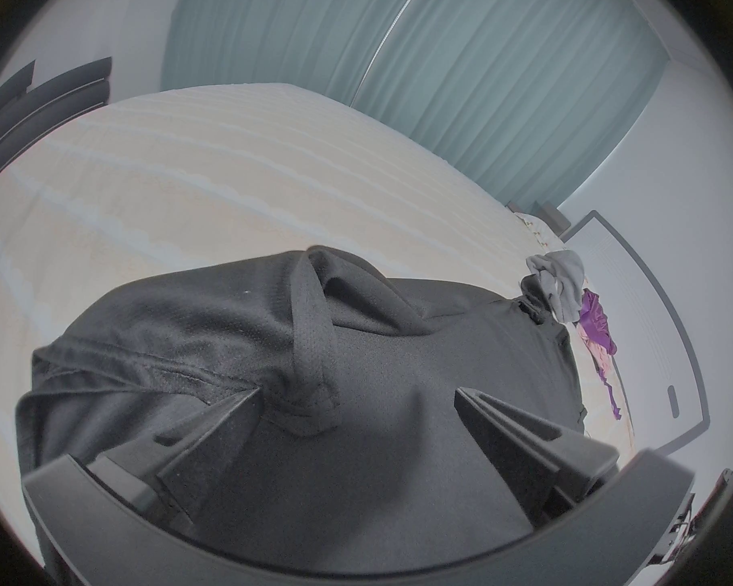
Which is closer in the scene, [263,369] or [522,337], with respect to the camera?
[263,369]

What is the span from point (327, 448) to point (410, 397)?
0.057m

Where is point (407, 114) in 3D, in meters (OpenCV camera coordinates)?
(0.257, -1.091, 1.024)

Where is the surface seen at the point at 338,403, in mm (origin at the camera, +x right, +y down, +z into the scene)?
(-14, 55, 95)

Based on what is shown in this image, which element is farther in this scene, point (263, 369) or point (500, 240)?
point (500, 240)

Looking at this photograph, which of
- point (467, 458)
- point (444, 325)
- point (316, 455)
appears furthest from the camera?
point (444, 325)

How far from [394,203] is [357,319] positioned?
0.199m

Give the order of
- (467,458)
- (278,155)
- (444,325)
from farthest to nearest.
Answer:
1. (278,155)
2. (444,325)
3. (467,458)

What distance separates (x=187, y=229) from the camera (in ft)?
0.355

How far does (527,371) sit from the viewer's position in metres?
0.192

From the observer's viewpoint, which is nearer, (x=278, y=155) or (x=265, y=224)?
(x=265, y=224)

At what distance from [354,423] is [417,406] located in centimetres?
4.2

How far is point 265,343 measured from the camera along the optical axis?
87 mm

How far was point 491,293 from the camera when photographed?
23.7cm

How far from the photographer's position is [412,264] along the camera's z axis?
0.198 meters

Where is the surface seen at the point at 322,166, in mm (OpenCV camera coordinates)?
(-55, -161, 238)

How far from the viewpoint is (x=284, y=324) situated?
0.090 metres

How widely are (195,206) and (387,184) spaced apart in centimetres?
25.9

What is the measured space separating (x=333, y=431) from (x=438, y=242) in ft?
0.790

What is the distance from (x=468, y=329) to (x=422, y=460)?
119mm

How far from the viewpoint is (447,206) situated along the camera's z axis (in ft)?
1.240

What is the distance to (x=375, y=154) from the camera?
0.381m

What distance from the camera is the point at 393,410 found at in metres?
0.106
